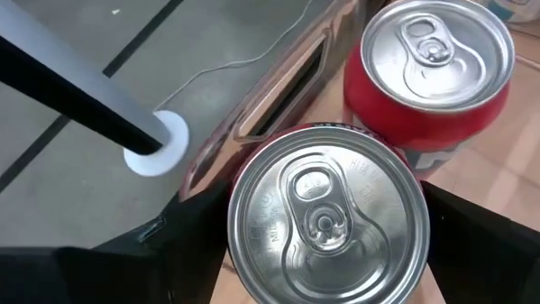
to reach the red can at pixel <432, 59> the gripper should move how much each direction in its frame
Report lengths in cm. Tell me briefly.
It needs 4.4 cm right, 4.8 cm up and 1.5 cm forward.
I need to know whether the blue can at pixel <520, 0> is less than 10 cm from the hand's fingertips.
No
